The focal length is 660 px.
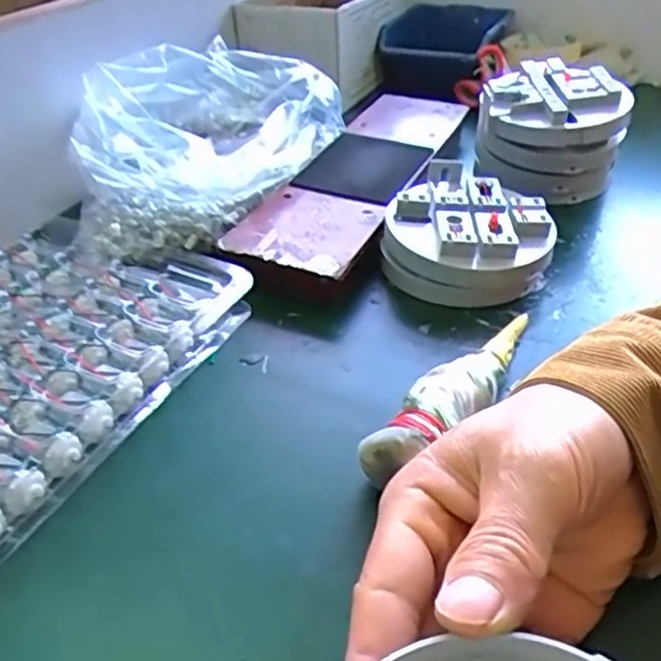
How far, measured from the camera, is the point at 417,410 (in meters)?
0.29

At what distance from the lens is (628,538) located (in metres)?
0.24

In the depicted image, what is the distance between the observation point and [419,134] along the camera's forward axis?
0.56 meters

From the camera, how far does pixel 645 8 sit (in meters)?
0.66

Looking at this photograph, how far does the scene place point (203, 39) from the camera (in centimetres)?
68.1

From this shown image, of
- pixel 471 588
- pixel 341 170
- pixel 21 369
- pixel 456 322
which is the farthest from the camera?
pixel 341 170

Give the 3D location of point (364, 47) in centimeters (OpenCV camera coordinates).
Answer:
(3.4, -28.2, 66.1)

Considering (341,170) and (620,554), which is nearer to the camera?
(620,554)

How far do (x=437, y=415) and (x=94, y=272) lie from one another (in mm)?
242

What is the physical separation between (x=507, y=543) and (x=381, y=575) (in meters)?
0.04

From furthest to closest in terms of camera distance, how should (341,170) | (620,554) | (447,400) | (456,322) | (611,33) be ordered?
(611,33) > (341,170) > (456,322) > (447,400) > (620,554)

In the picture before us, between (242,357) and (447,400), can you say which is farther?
(242,357)

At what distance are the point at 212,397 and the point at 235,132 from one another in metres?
0.28

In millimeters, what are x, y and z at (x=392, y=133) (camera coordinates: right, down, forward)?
(53, -167, 563)

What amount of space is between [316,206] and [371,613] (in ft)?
0.99

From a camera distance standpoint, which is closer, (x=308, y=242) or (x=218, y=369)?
(x=218, y=369)

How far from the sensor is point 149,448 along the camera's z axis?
1.020ft

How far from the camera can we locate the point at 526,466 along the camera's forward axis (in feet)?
0.69

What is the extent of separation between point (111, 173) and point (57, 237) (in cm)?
5.3

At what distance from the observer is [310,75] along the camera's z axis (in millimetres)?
546

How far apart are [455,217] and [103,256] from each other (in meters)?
0.22

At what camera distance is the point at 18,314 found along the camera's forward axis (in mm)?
377

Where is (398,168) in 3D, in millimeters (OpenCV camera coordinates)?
(50, -119, 489)
